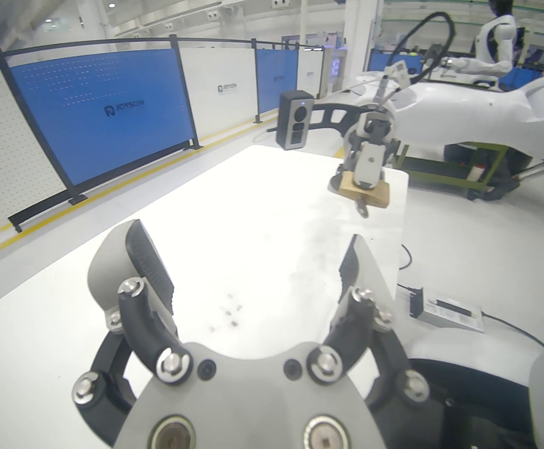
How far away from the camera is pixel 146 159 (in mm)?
2154

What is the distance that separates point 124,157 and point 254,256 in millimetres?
2159

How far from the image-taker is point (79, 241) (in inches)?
53.85

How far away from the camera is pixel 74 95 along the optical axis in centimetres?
145.7

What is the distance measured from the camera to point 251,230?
0.450 metres

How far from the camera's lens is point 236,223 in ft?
1.534

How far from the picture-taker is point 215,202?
537 mm

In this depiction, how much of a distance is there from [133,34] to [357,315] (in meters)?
5.850

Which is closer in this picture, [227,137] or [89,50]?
[89,50]

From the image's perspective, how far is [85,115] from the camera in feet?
5.135

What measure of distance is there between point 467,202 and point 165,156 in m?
2.989

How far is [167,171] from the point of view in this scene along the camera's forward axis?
7.012 ft

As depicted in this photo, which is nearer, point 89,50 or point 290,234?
point 290,234

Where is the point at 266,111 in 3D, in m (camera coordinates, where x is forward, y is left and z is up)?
(3.570, -0.160, 2.058)

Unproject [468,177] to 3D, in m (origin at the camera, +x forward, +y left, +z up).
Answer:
(1.665, -1.868, 0.430)

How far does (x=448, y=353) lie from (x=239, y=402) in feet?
2.279

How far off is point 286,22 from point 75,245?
17.839 feet

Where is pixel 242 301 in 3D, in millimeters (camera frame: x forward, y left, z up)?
(318, 24, -117)

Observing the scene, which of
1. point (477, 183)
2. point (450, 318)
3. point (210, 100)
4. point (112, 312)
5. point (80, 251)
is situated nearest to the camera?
point (112, 312)

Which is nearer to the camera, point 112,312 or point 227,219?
point 112,312

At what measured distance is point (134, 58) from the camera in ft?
5.583

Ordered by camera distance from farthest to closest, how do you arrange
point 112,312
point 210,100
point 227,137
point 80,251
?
1. point 227,137
2. point 210,100
3. point 80,251
4. point 112,312

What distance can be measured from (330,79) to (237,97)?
292.7 centimetres
